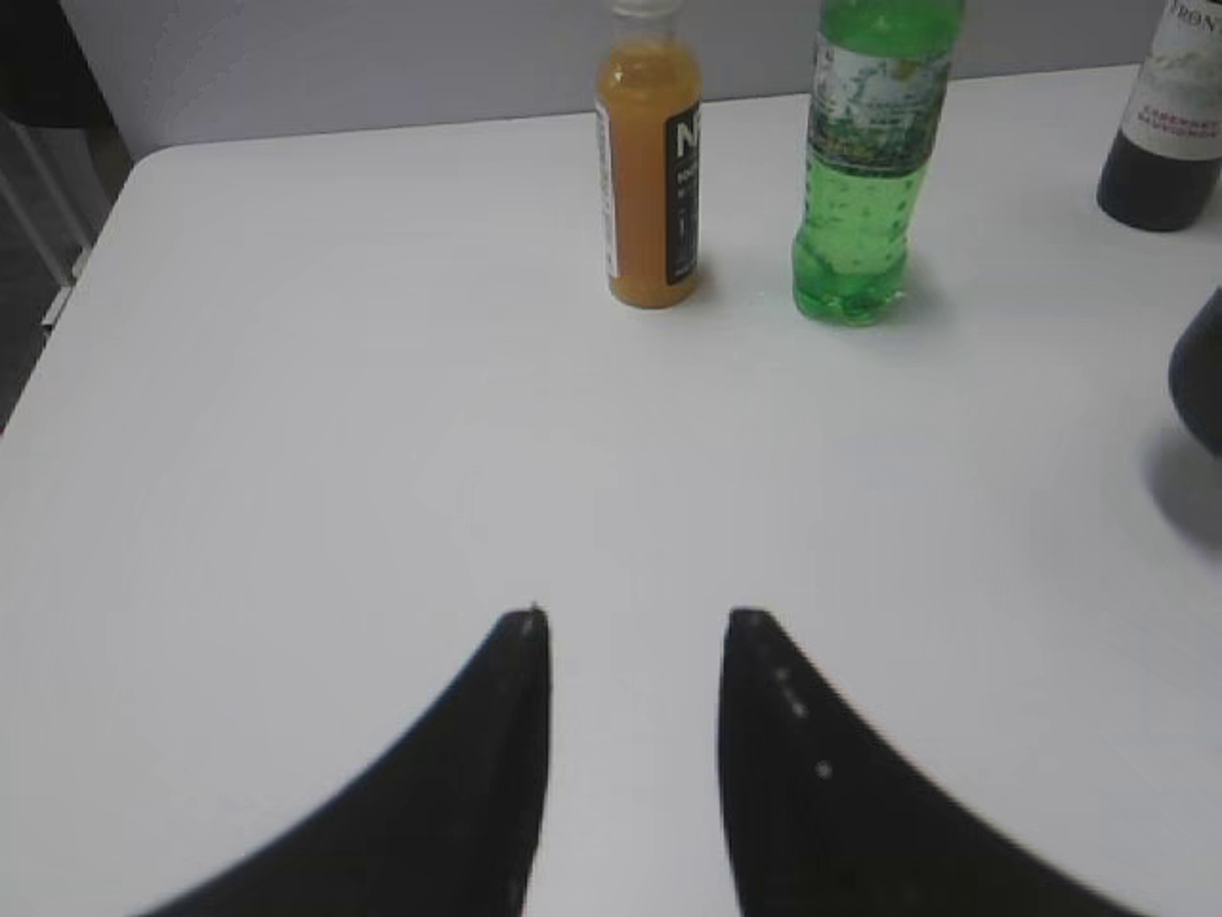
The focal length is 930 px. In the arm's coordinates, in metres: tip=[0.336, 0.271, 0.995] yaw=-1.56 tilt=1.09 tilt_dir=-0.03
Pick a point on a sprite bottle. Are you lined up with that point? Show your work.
Sprite bottle: pixel (881, 48)
Spot straight below the gripper: below the image
Offset right in the image ~ 0.105 m
Offset up in the image ~ 0.309 m
Image right, in the arm's axes = (cos(yaw), sin(yaw)) = (cos(-1.56), sin(-1.56)) = (0.011, -1.000)
Image up, in the arm's axes = (-sin(yaw), cos(yaw)) = (1.000, 0.011)
Move = offset right * image right + offset up * image up = 0.105 * (0.011, -1.000) + 0.309 * (1.000, 0.011) = (0.310, -0.102) m
New position = tip + move = (0.336, 0.271) + (0.310, -0.102) = (0.646, 0.169) m
Distance to move = sqrt(0.310**2 + (-0.102)**2) = 0.326 m
Lined up (within 0.02 m)? 0.326 >= 0.02, so no
